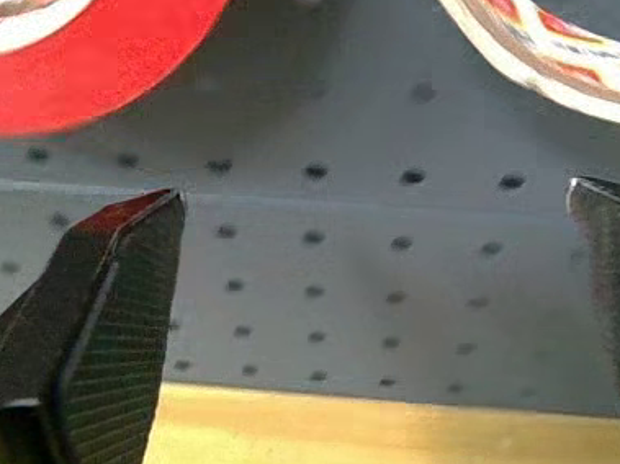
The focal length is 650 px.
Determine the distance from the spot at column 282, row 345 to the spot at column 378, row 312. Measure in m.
0.043
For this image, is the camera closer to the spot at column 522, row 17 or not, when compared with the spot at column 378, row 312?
yes
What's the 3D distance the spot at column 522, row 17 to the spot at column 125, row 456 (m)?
0.110
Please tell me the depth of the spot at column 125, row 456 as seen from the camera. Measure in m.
0.076
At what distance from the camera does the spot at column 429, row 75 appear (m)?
0.150
